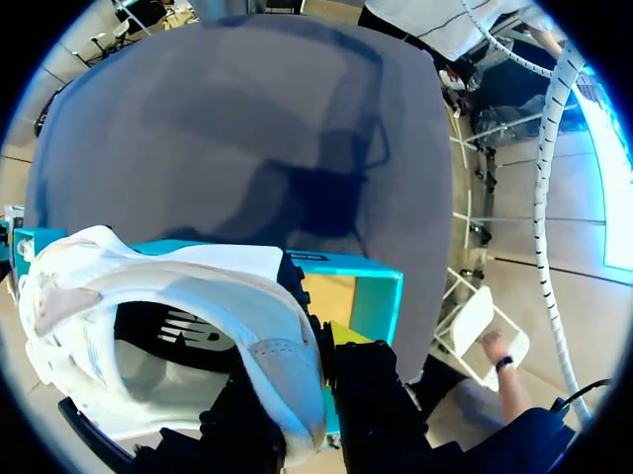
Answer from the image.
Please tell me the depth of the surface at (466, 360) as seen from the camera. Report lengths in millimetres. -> Around 1113 mm.
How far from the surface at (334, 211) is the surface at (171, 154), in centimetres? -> About 33.3 cm, straight-line.
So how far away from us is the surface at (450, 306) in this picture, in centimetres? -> Depth: 135.2 cm.
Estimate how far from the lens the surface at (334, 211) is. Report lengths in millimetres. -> The camera is 362 mm from the surface at (334, 211).
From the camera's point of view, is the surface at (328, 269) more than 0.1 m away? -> Yes
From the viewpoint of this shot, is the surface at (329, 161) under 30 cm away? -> No
